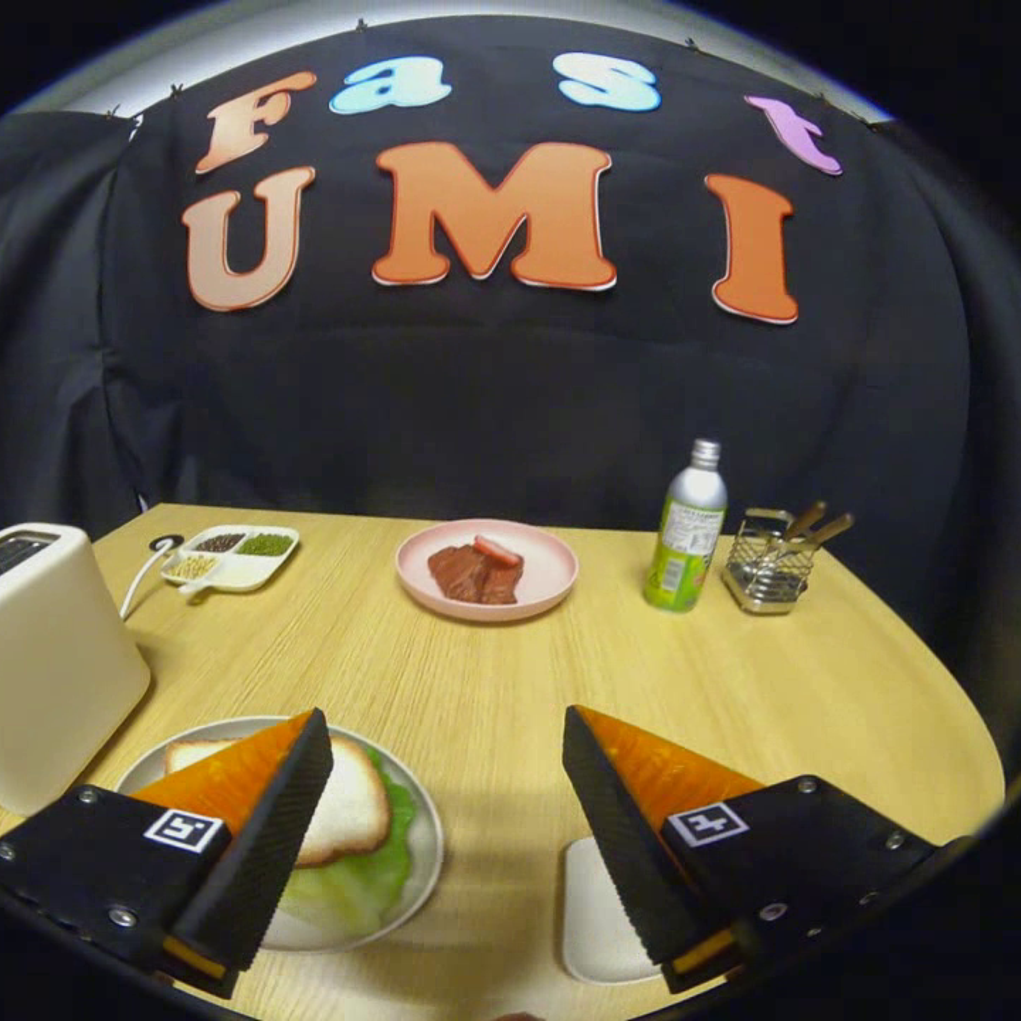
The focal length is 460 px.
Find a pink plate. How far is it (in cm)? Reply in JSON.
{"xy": [549, 570], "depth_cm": 52.3}
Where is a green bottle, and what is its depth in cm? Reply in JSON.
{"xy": [689, 528], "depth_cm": 40.9}
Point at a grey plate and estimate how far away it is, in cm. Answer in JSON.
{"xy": [424, 830], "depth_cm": 20.6}
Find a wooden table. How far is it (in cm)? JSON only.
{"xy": [735, 695], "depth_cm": 31.5}
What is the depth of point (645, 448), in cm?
66.5
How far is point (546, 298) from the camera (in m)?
0.586
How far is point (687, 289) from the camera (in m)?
0.527
